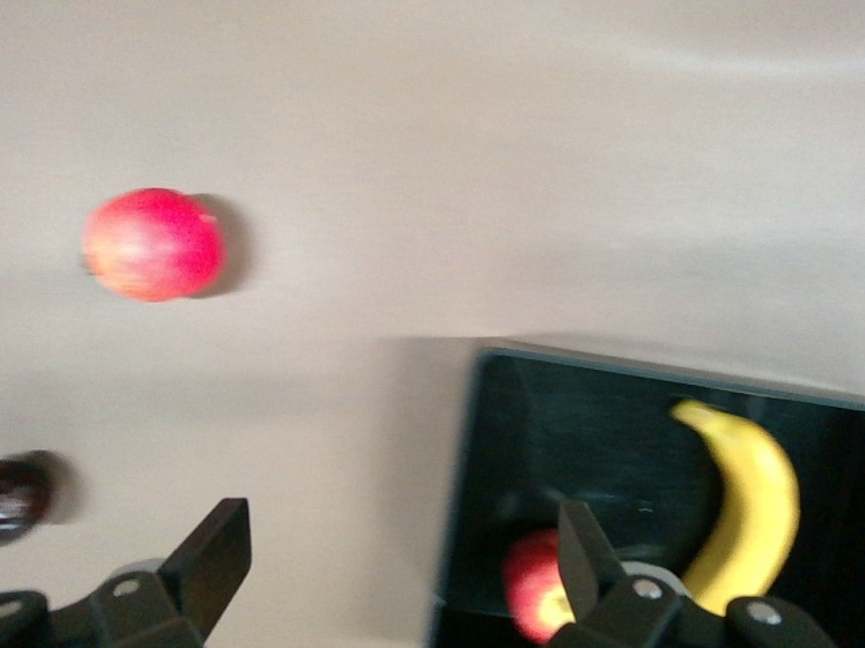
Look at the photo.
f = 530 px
Quick one: in the hand's frame, is the banana up or down from the tool line, and how far in cm? -> 11.9 cm down.
Quick one: in the hand's frame, is the apple located at (535, 597) up or down from the tool line, and how far in cm? -> 13.1 cm down.
Quick one: in the hand's frame, is the pinkish-red round fruit located at (154, 249) up or down from the tool line, and how far in cm? -> 9.8 cm up.
How far ahead of the fingertips, along the approach axis, is the banana in cm? -> 19.4 cm.
